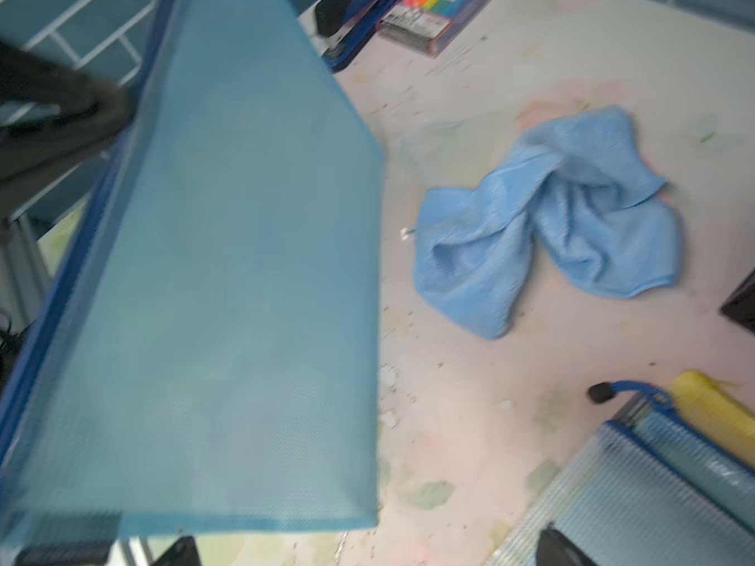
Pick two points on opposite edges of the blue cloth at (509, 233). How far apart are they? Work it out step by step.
True size ≈ 21.2 cm
Endpoints: (414, 263), (661, 187)
Size in the image = √((661 - 414)² + (263 - 187)²) = 258 px
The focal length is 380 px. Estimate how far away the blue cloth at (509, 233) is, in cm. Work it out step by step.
Distance from the camera = focal length · true size / size in the image = 380 · 21.2 / 258 = 31.2 cm
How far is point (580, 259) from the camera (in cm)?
30.6
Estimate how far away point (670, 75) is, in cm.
36.7
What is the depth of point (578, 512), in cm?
25.6
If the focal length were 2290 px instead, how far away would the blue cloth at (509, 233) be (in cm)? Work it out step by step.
Distance from the camera = focal length · true size / size in the image = 2290 · 21.2 / 258 = 188.2 cm
